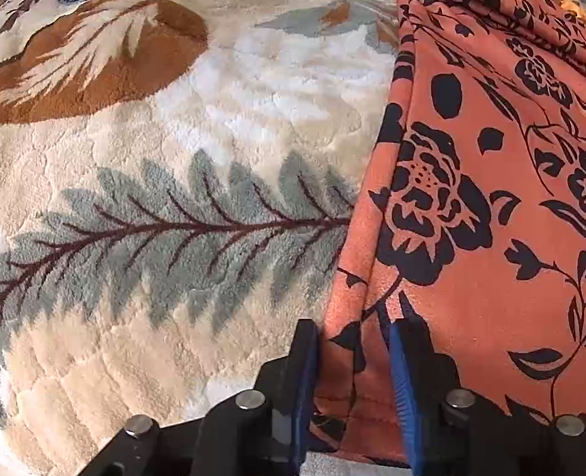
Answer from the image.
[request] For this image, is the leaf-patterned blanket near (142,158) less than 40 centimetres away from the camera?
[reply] Yep.
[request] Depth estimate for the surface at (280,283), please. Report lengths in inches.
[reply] Approximately 5.2 inches.
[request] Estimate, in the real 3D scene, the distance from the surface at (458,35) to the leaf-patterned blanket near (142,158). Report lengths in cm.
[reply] Roughly 22.0 centimetres.
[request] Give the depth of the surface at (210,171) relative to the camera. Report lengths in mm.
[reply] The depth is 146 millimetres.
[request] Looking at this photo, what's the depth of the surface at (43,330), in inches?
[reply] About 4.5 inches.
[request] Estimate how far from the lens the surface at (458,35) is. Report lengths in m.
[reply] Maybe 0.212 metres.
